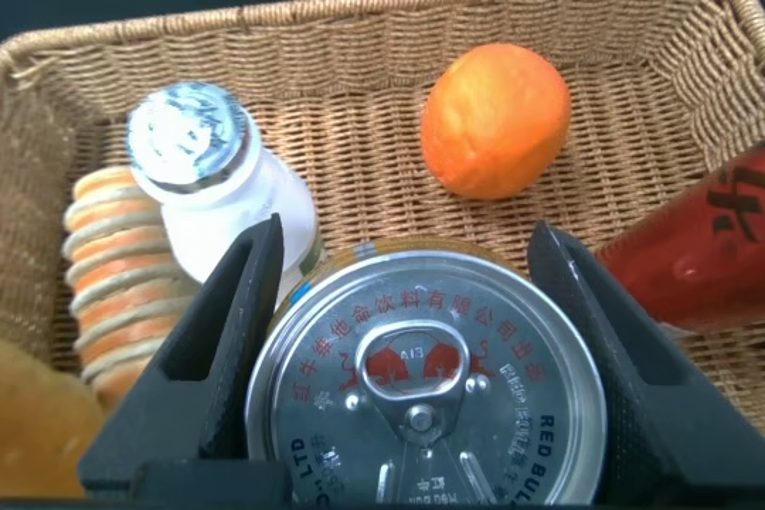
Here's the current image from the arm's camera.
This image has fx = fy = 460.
The span of the orange located at (496,121) from edge to edge is 0.074 metres.
In camera coordinates, the orange located at (496,121) has a depth of 0.206 metres.
